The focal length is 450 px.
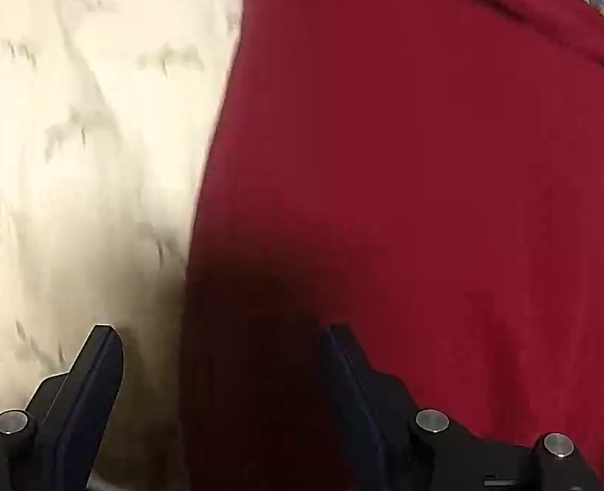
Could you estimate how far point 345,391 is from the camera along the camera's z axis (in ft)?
0.32

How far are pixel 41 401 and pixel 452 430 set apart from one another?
0.263ft

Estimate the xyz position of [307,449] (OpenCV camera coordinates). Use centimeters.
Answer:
(0.3, 6.1, 12.6)

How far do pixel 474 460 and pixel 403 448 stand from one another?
0.045ft

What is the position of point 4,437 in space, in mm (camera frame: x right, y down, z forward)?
(-51, 36, 62)

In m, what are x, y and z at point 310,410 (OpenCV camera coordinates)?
(0.004, 0.049, 0.130)

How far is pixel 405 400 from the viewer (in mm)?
89

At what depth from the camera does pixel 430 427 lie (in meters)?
0.08

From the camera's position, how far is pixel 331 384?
4.16 inches

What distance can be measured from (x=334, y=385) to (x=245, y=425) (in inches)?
1.63

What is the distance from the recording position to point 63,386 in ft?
0.27

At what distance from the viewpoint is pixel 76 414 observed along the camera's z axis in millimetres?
74

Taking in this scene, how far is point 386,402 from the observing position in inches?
3.48

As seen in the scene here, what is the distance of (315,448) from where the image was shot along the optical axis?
0.413ft

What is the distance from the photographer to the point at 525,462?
2.92 inches
